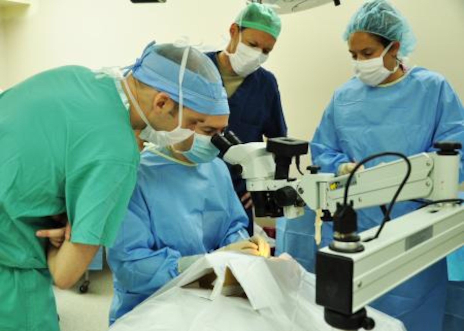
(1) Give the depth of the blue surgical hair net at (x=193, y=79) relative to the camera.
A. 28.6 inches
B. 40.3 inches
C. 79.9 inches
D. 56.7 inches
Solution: C
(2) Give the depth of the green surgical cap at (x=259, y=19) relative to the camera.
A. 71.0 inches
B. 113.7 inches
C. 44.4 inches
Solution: B
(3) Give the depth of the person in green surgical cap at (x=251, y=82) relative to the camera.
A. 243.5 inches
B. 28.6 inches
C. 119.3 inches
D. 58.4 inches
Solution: C
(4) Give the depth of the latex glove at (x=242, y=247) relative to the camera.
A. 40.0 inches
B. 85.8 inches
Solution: B
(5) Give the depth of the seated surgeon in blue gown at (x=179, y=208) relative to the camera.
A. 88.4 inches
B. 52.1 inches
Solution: A
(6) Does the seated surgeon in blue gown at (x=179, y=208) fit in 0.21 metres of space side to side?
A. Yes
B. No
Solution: B
